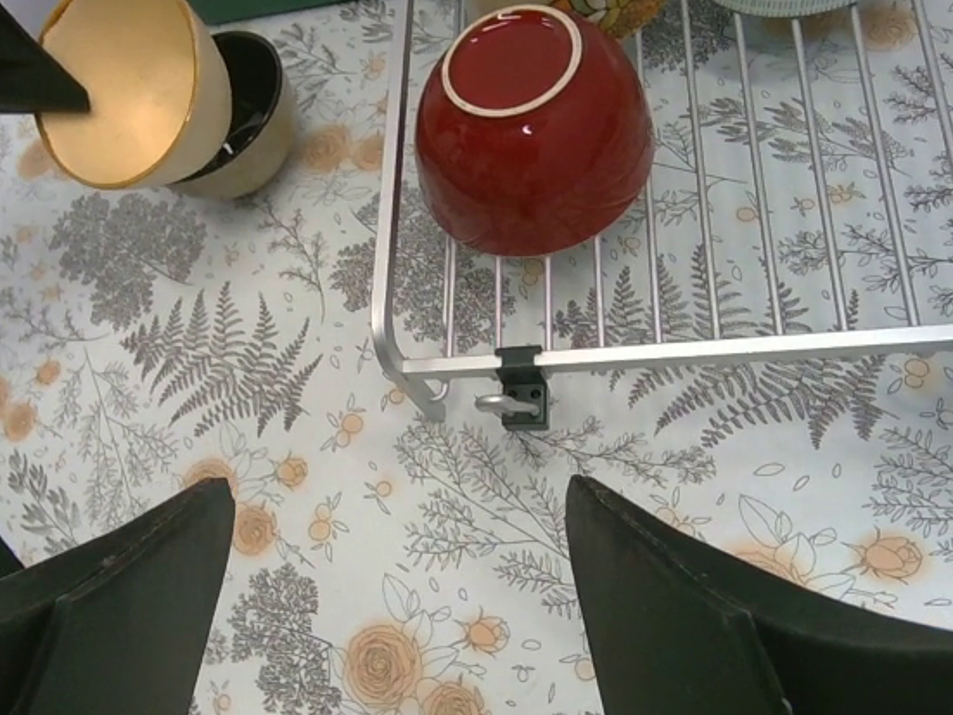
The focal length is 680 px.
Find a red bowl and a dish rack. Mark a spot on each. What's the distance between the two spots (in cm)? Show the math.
Red bowl: pixel (535, 128), depth ≈ 27.5 cm
Dish rack: pixel (519, 367), depth ≈ 28.1 cm
Difference across the image ≈ 9.7 cm
Depth difference = 28.1 - 27.5 = 0.6 cm
Total distance = √(difference across the image² + depth difference²) = √(9.7² + 0.6²) = 9.7 cm
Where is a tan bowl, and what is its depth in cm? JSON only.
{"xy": [132, 42], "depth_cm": 36.8}
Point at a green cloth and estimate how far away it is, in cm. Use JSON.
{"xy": [220, 9], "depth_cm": 51.9}
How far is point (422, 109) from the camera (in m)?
0.31
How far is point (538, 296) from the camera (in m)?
0.37
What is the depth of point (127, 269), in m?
0.48
